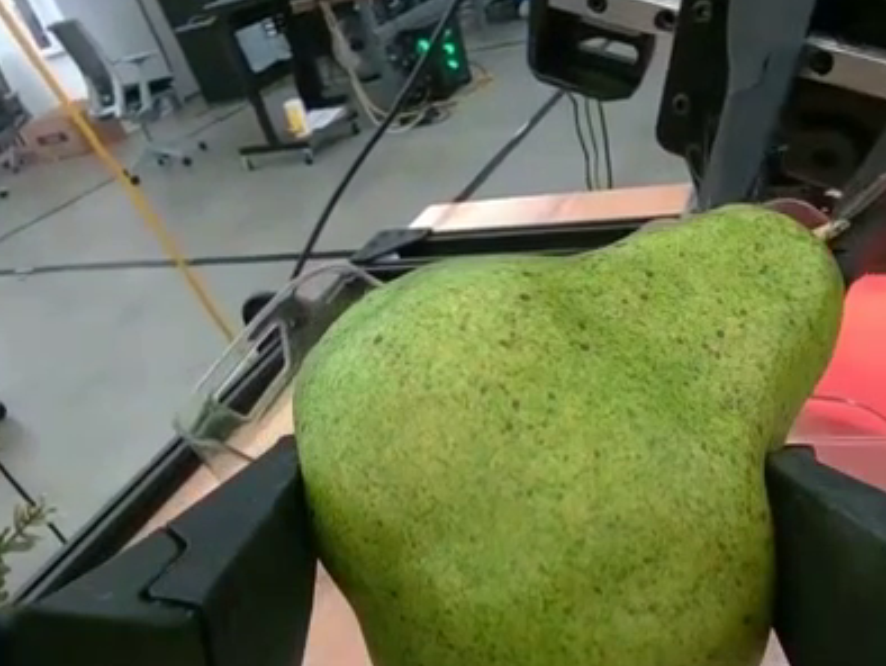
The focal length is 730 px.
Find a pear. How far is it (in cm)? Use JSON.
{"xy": [549, 399], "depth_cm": 8.7}
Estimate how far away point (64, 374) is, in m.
2.784
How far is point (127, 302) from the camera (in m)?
3.259
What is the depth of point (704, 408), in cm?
9.1
